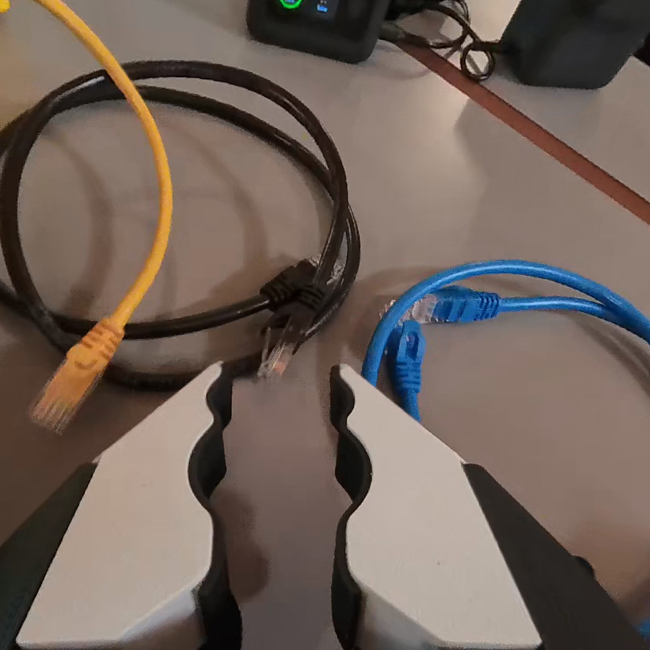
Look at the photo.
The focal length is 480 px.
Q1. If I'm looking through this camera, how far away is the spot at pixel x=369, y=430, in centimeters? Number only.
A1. 10.3

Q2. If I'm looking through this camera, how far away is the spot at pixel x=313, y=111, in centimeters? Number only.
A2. 28.3

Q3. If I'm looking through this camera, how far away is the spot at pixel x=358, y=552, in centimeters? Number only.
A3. 7.1

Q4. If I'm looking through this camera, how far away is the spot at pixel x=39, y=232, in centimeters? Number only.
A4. 18.9

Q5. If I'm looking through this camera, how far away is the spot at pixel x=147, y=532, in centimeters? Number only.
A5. 7.2

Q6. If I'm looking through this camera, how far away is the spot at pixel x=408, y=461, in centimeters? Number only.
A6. 9.4

